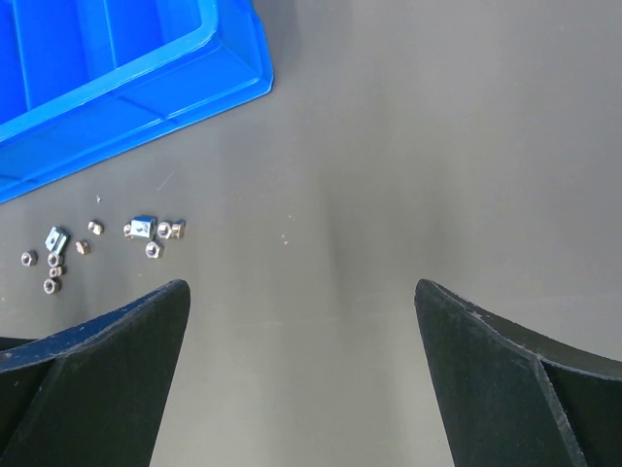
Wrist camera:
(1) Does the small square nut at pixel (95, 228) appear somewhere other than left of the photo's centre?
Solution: No
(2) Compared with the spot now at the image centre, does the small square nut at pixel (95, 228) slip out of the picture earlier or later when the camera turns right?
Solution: Earlier
